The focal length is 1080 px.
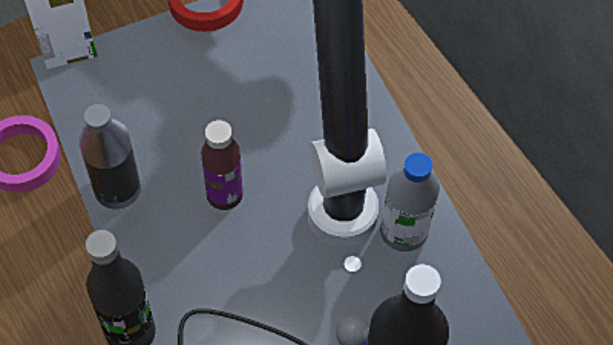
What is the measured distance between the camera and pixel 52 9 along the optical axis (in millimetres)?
1343

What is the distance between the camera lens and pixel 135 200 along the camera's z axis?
1.336 metres

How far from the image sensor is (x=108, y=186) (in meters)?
1.280

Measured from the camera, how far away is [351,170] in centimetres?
118.8

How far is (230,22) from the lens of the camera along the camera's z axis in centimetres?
147.5

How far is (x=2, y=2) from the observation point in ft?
8.646

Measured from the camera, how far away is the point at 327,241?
130.3 cm

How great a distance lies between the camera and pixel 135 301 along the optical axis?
1126 mm

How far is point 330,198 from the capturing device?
1254mm
